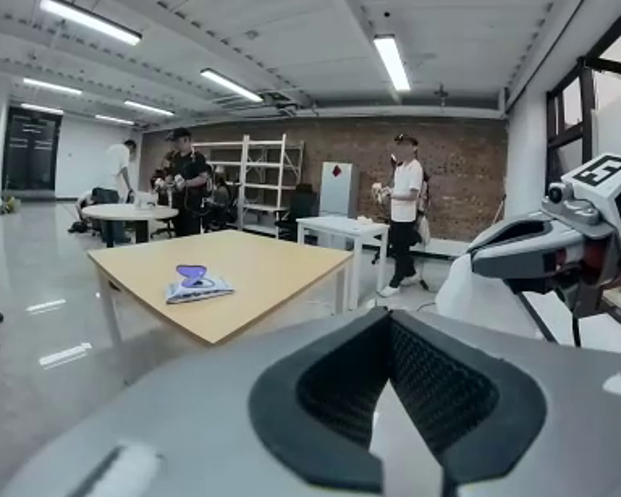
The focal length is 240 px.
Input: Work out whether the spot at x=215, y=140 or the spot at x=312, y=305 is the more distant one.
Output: the spot at x=215, y=140
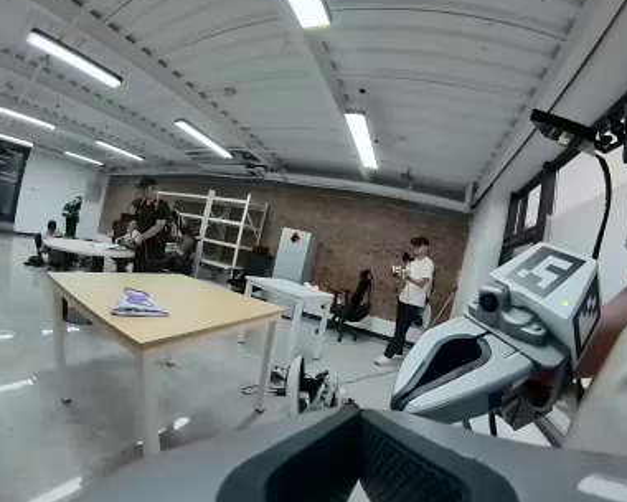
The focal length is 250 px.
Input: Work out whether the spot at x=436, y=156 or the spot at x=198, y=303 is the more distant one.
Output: the spot at x=436, y=156
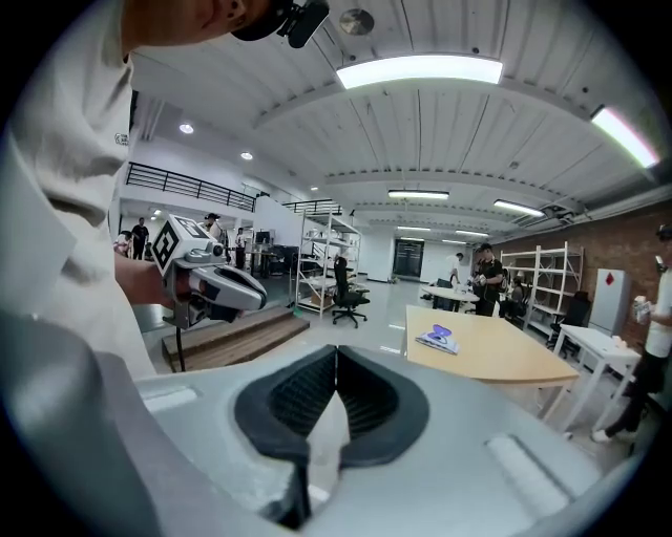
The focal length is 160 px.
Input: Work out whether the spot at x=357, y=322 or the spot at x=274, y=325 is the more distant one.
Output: the spot at x=357, y=322
